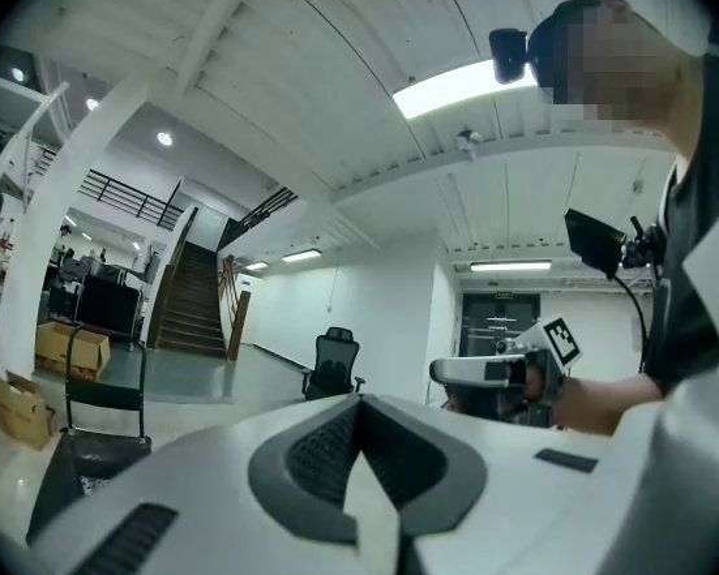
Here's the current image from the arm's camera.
The camera sees the spot at pixel column 377, row 243 at a depth of 11.2 feet.
The camera sees the spot at pixel column 229, row 176 at a depth of 19.0 feet.
The camera sees the spot at pixel column 189, row 297 at a depth of 11.7 feet.
The camera sees the spot at pixel column 294, row 172 at a depth of 6.6 feet.
The camera sees the spot at pixel column 420, row 286 at a depth of 9.0 feet.
The camera sees the spot at pixel column 493, row 142 at a depth of 4.2 feet.
